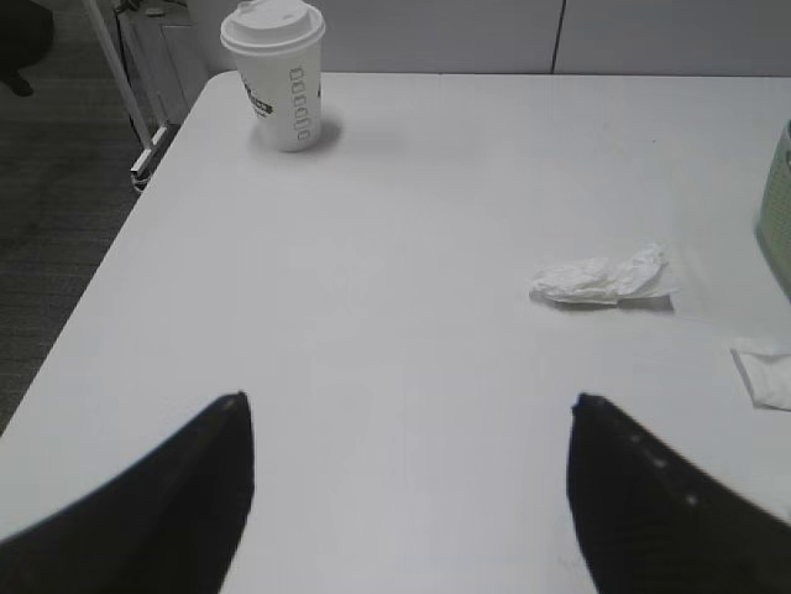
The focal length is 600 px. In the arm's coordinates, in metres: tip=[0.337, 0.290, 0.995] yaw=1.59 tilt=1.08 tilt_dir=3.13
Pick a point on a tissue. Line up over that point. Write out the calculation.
Tissue: pixel (600, 281)
Going straight down, the gripper lands: below the image
Offset right in the image ≈ 0.156 m
Offset up in the image ≈ 0.238 m
Image right, in the arm's axes = (cos(yaw), sin(yaw)) = (cos(1.59), sin(1.59)) = (-0.019, 1.000)
Image up, in the arm's axes = (-sin(yaw), cos(yaw)) = (-1.000, -0.019)
Move = offset right · image right + offset up · image up = 0.156 · (-0.019, 1.000) + 0.238 · (-1.000, -0.019) = (-0.241, 0.151) m
New position = tip + move = (0.337, 0.290) + (-0.241, 0.151) = (0.096, 0.441) m
Length of the move = √((-0.241)² + 0.151²) = 0.284 m
Lined up before the move (within 0.02 m)? 0.284 ≥ 0.02, so no
